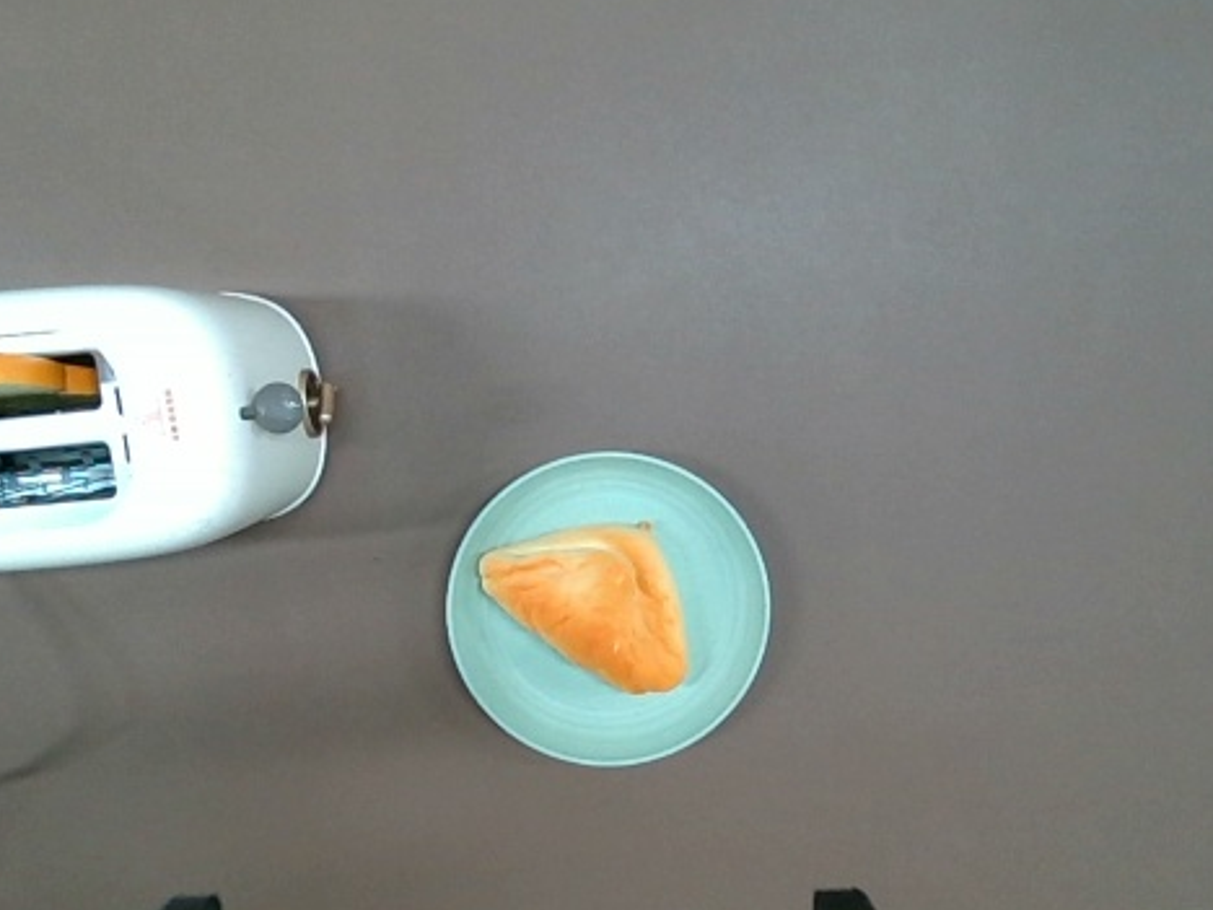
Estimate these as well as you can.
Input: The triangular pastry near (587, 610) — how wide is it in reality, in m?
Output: Close to 0.095 meters.
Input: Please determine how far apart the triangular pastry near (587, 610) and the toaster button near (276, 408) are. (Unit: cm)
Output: I'd say 21.5 centimeters.
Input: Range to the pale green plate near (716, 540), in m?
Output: The depth is 0.621 meters.
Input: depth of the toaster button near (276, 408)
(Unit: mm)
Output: About 474 millimeters.
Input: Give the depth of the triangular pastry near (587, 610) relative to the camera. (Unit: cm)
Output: The depth is 59.1 centimeters.
